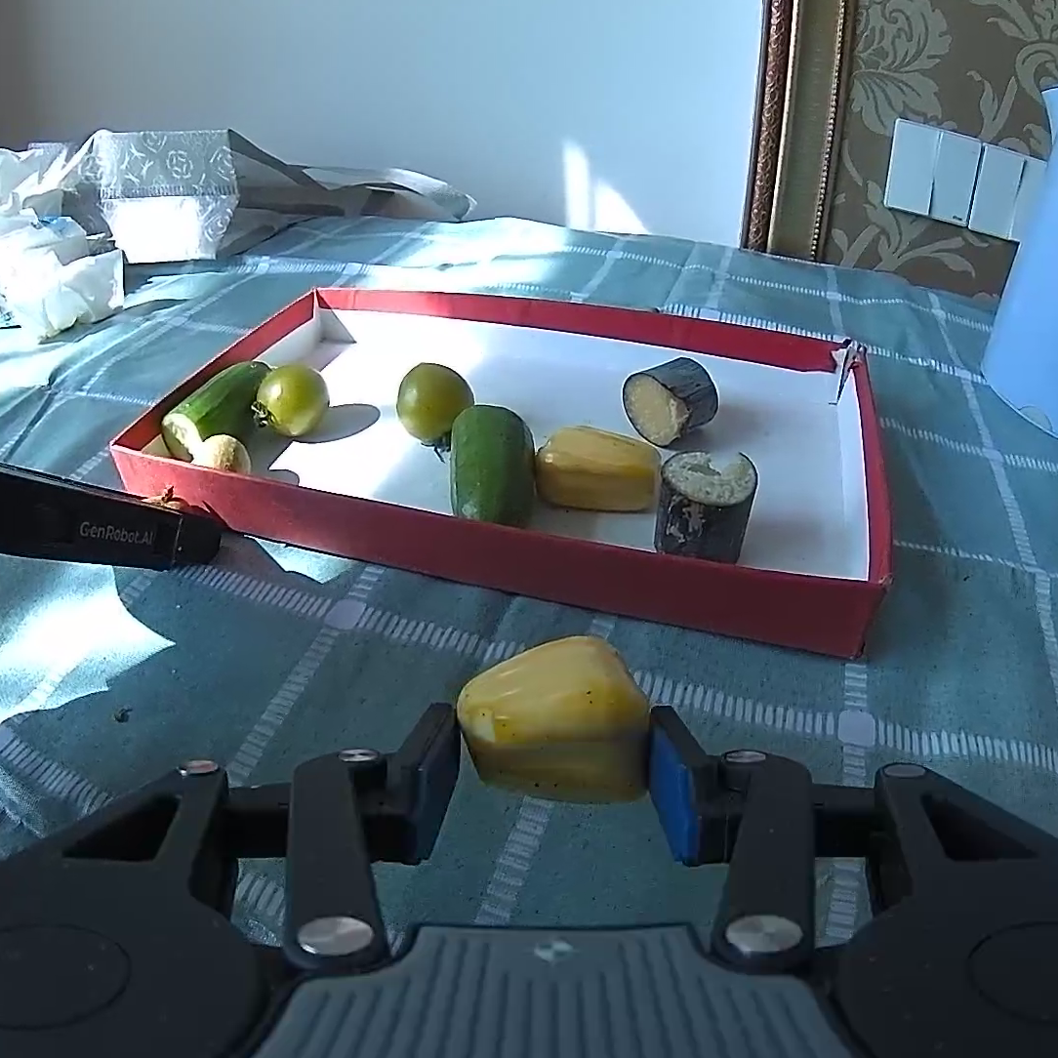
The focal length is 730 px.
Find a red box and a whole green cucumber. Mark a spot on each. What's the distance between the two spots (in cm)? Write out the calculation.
Red box: at (576, 344), depth ≈ 38.8 cm
Whole green cucumber: at (489, 440), depth ≈ 27.4 cm
Gap across the image ≈ 7.9 cm
Depth gap = 38.8 - 27.4 = 11.4 cm
Total distance = √(gap across the image² + depth gap²) = √(7.9² + 11.4²) = 13.9 cm
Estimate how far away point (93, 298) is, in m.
0.46
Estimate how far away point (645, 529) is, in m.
0.29
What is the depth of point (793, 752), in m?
0.21
